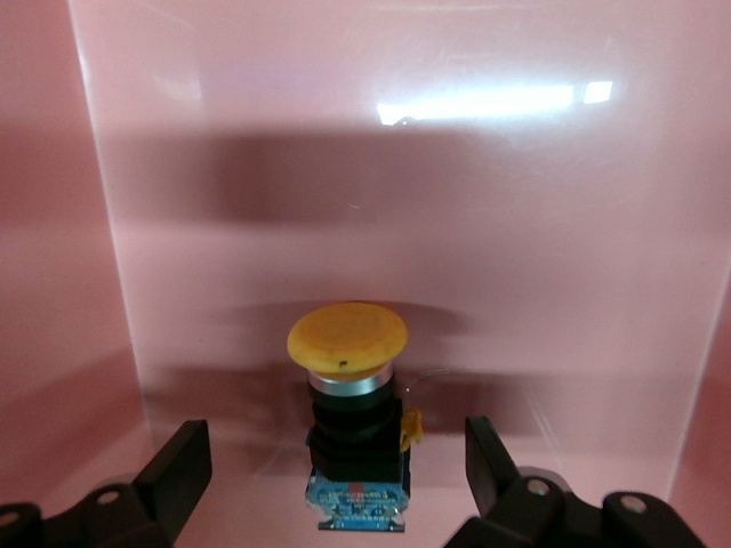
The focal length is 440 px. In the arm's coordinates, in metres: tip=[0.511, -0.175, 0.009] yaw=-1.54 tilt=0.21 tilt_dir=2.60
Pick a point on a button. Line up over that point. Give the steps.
Button: at (353, 395)
Going straight down, the gripper lands at: (339, 436)
Gap right in the image ≈ 0.007 m
Gap up in the image ≈ 0.026 m
Image right, in the arm's axes = (cos(yaw), sin(yaw)) = (cos(-1.54), sin(-1.54)) = (0.031, -1.000)
Image up, in the arm's axes = (-sin(yaw), cos(yaw)) = (1.000, 0.031)
Move = gap right × image right + gap up × image up = 0.007 × (0.031, -1.000) + 0.026 × (1.000, 0.031) = (0.026, -0.006) m
Target = tip + move = (0.511, -0.175) + (0.026, -0.006) = (0.537, -0.181) m
Length of the move = √(0.026² + (-0.006)²) = 0.027 m
Lined up already (within 0.02 m)? 0.027 ≥ 0.02, so no
